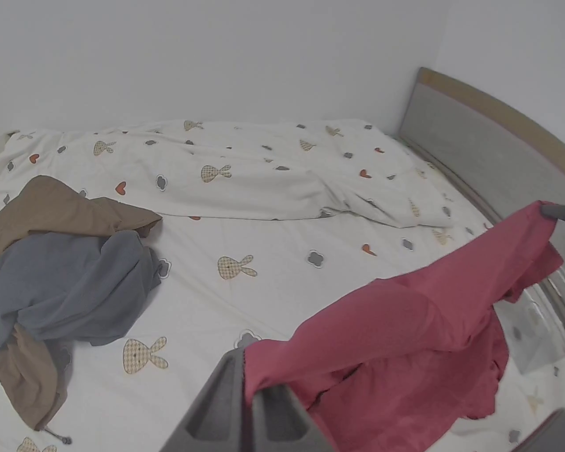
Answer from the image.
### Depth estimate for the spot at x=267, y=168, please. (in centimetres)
about 60.1 centimetres

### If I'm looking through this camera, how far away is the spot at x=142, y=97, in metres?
about 0.727 metres

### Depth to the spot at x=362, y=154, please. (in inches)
about 34.3 inches

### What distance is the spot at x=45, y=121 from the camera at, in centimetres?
about 59.8 centimetres

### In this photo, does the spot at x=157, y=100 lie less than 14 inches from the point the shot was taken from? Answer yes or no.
no

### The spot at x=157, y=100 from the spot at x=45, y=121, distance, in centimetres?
about 52.0 centimetres

